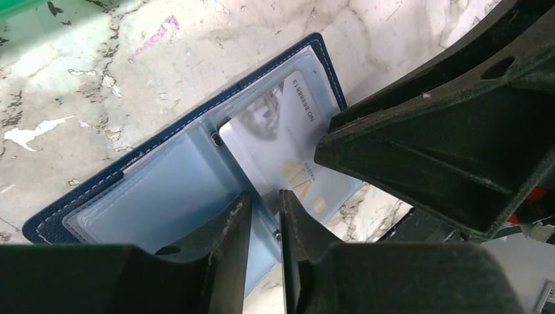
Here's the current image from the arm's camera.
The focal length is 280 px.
1. What's the camera's distance to the surface at (173,184) in metres?
Approximately 0.129 m.
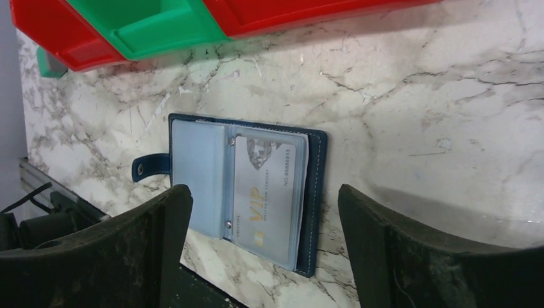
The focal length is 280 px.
2. What's the camera's distance to the surface at (36,242) in metres?
Approximately 0.369 m.
